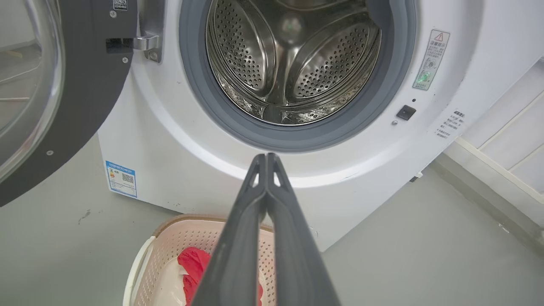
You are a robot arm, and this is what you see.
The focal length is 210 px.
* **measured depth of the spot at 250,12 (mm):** 607
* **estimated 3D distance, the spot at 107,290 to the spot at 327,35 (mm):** 826
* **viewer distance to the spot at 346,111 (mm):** 383
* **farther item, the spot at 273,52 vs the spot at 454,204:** spot at 454,204
